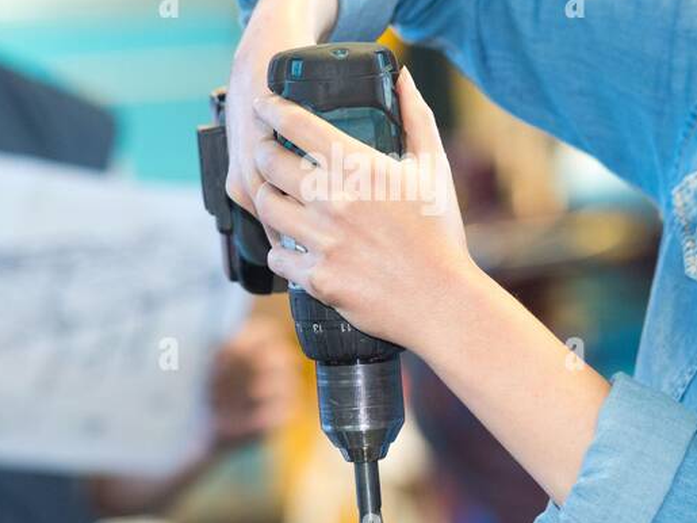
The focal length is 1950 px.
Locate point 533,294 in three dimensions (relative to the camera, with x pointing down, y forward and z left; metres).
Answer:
(0.07, 3.88, -0.37)

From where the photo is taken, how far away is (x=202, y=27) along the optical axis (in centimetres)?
481

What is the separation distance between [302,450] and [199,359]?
6.52 feet

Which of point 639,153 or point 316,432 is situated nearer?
point 639,153

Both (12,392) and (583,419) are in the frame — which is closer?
(583,419)

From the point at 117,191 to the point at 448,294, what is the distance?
1.43 meters

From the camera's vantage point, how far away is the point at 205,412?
2356 millimetres

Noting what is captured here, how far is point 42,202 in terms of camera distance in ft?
7.69

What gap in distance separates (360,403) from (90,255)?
1341mm

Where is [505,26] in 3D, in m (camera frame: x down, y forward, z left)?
(-0.16, 1.35, -0.11)

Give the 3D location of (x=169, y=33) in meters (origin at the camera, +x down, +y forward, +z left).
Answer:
(-0.56, 4.83, 0.44)

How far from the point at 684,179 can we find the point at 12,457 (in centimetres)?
118

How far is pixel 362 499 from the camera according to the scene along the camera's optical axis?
3.54 ft

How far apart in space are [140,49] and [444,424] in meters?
2.04

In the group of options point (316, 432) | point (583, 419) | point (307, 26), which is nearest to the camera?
point (583, 419)

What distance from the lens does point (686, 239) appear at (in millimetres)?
1214

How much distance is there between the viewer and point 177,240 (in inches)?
92.1

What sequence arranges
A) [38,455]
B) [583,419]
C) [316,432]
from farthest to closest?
[316,432] > [38,455] > [583,419]

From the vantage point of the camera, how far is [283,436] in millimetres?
4354

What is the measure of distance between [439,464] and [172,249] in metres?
0.98

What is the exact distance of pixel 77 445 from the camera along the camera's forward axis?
7.49 feet

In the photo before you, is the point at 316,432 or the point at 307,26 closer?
the point at 307,26

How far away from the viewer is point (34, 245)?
7.68ft
